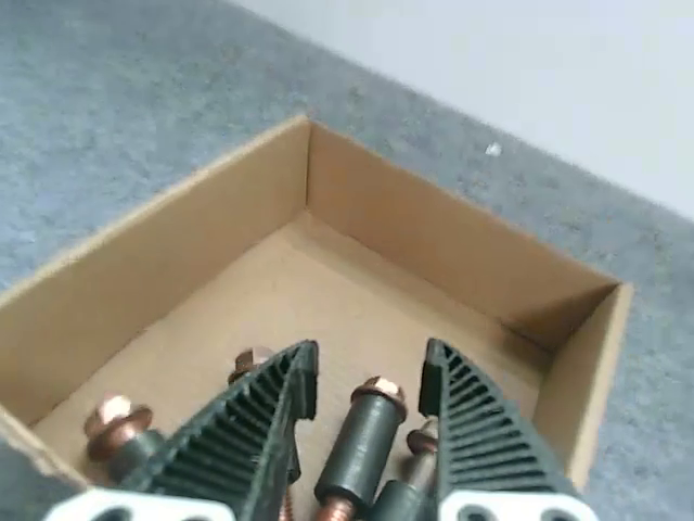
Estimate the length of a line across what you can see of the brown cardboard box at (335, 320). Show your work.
Actual size ≈ 16.9 cm
Endpoints: (39, 273), (614, 366)
Apparent size = √((614 − 39)² + (366 − 273)²) = 582 px
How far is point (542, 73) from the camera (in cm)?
31.5
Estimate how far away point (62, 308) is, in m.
0.14
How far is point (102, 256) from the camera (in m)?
0.15
